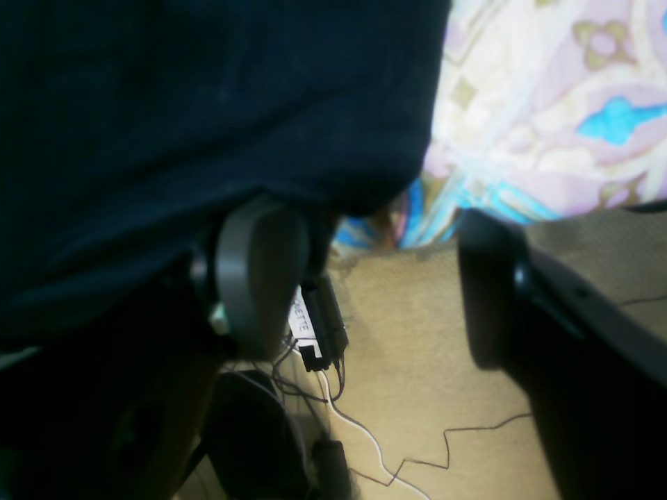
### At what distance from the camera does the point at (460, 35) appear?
11.1 centimetres, roughly.

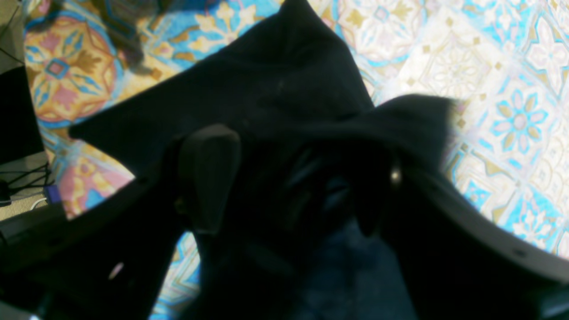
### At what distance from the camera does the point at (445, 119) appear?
22.1 centimetres, roughly.

